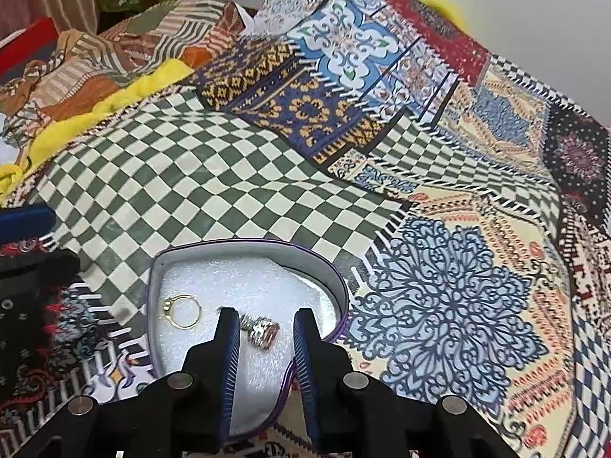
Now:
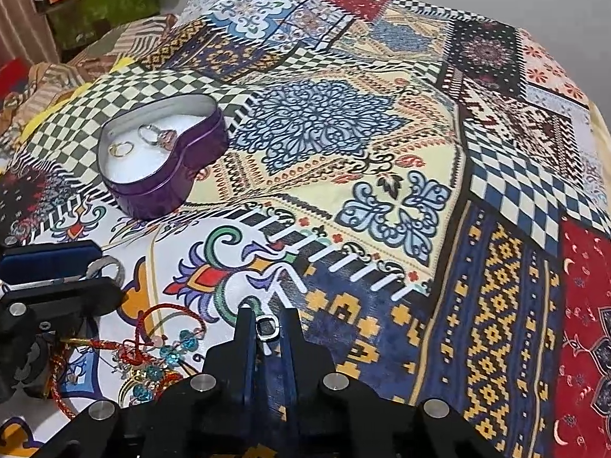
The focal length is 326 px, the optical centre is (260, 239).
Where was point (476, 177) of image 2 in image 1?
[573, 438]
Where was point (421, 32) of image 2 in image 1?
[519, 111]
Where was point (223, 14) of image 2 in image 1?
[315, 43]
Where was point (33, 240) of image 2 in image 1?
[52, 414]
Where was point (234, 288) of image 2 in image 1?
out of view
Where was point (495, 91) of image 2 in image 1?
[582, 215]
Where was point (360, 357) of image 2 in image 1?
out of view
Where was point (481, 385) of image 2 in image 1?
out of view
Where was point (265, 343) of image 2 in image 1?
out of view
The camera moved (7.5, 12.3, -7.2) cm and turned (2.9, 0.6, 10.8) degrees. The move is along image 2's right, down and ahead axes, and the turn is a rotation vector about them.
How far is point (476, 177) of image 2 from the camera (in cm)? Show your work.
Match in image 1: (573, 438)
Lens distortion: too large to triangulate
Estimated depth ≈ 16.3 cm
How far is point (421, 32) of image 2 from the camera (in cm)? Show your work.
Match in image 1: (519, 111)
Lens distortion: too large to triangulate
Estimated depth ≈ 46.7 cm
